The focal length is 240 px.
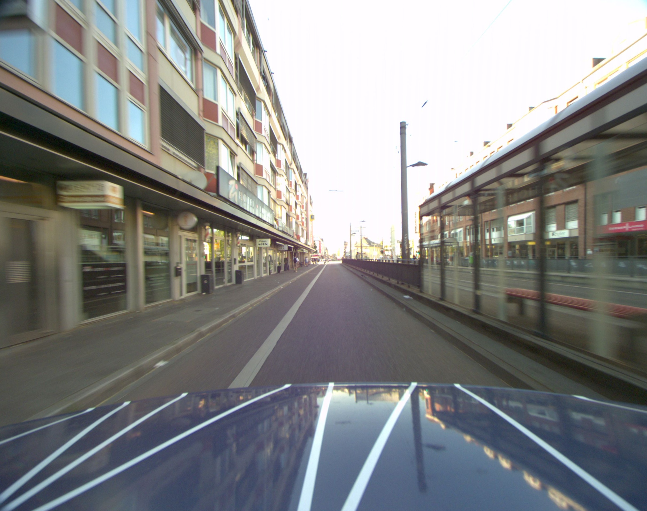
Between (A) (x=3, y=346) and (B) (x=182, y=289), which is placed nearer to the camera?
(A) (x=3, y=346)

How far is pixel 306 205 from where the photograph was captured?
5011 centimetres

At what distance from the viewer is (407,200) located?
910cm

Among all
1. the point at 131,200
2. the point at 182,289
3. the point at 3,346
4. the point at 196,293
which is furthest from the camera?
the point at 196,293

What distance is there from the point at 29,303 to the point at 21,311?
15cm

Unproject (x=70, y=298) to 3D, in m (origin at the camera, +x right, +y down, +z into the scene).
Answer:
(-4.98, 0.85, 5.00)

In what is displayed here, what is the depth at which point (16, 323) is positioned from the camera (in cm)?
411

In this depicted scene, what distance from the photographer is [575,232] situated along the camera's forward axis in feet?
71.8

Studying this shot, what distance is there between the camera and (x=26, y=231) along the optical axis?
4.28 m

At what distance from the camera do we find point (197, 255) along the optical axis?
9.63 m

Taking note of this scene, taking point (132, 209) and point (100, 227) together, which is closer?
point (132, 209)

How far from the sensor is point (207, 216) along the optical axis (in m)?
8.67

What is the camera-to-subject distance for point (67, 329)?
192 inches

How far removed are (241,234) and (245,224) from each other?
236 cm

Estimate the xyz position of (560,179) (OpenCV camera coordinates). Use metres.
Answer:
(4.18, -1.33, 4.18)

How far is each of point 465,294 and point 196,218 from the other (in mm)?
9532

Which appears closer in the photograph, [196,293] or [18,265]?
[18,265]

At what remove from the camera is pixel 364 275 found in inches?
699

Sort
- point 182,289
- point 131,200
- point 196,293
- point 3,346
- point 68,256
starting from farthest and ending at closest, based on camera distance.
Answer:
point 196,293
point 182,289
point 131,200
point 68,256
point 3,346

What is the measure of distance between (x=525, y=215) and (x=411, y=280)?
93.7ft

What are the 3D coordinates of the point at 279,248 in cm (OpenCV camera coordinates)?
(-411, -64, 2329)

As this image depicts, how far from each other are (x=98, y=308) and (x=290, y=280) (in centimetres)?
1036

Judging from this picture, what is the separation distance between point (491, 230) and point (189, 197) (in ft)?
125
